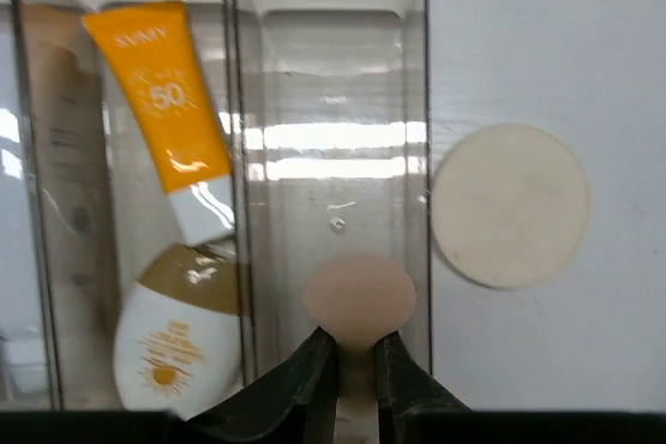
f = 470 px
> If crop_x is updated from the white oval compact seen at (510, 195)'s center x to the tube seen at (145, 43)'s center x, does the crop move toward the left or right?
left
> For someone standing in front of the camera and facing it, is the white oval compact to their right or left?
left
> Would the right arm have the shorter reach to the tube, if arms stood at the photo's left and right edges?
no
